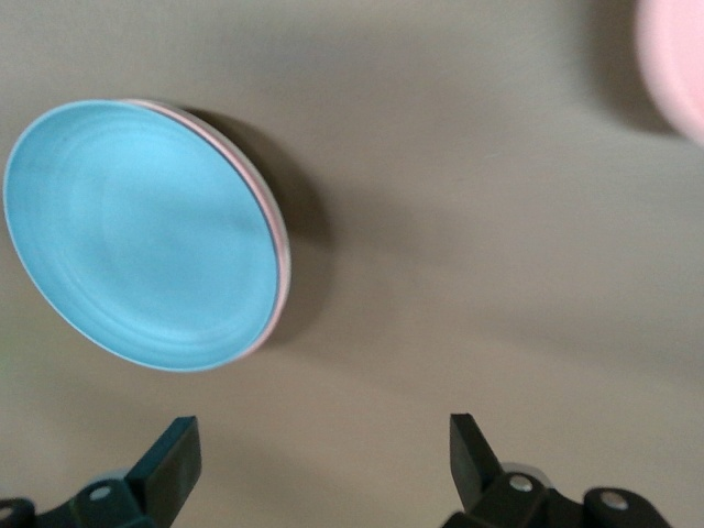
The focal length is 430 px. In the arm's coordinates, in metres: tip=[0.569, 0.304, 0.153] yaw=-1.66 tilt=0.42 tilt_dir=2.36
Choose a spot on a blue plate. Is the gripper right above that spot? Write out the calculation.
Blue plate: pixel (147, 231)
Spot straight below the gripper: (396, 260)
Offset right in the image ≈ -0.187 m
Offset up in the image ≈ 0.014 m
Image right, in the arm's axes = (cos(yaw), sin(yaw)) = (cos(-1.66), sin(-1.66)) = (-0.089, -0.996)
Image up, in the arm's axes = (-sin(yaw), cos(yaw)) = (0.996, -0.089)
Move = offset right × image right + offset up × image up = -0.187 × (-0.089, -0.996) + 0.014 × (0.996, -0.089) = (0.031, 0.185) m
Target = tip + move = (0.569, 0.304) + (0.031, 0.185) = (0.600, 0.489) m
Distance to move = √(0.031² + 0.185²) = 0.188 m
Lined up (within 0.02 m)? 0.188 ≥ 0.02, so no
